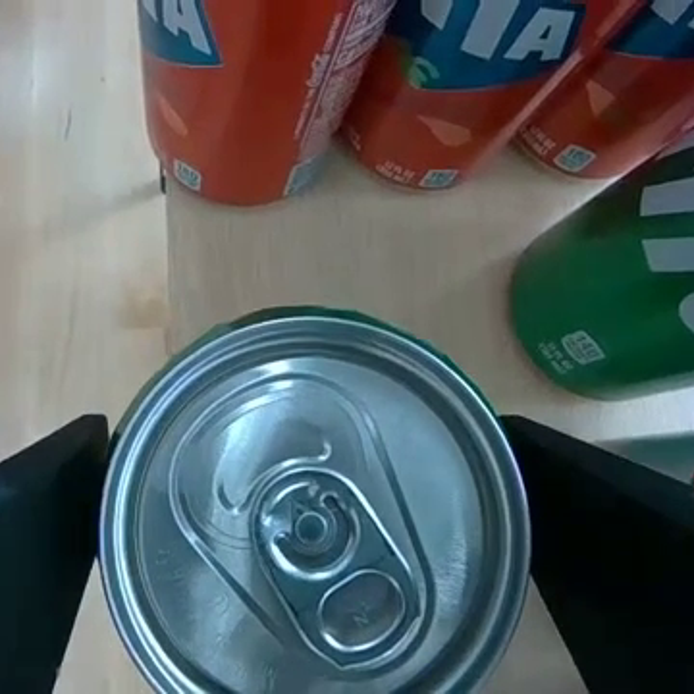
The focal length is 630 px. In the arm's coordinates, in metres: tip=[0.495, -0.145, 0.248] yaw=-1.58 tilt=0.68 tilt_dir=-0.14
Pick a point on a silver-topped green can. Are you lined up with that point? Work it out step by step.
Silver-topped green can: pixel (309, 511)
Spot straight below the gripper: (319, 447)
Error right in the image ~ -0.006 m
Error up in the image ~ -0.012 m
Image right, in the arm's axes = (cos(yaw), sin(yaw)) = (cos(-1.58), sin(-1.58)) = (-0.009, -1.000)
Image up, in the arm's axes = (-sin(yaw), cos(yaw)) = (1.000, -0.009)
Move = error right * image right + error up * image up = -0.006 * (-0.009, -1.000) + (-0.012) * (1.000, -0.009) = (-0.012, 0.006) m
Goal = tip + move = (0.495, -0.145) + (-0.012, 0.006) = (0.483, -0.139) m
Distance to move = sqrt((-0.012)**2 + 0.006**2) = 0.013 m
Lined up (within 0.02 m)? 0.013 < 0.02, so yes
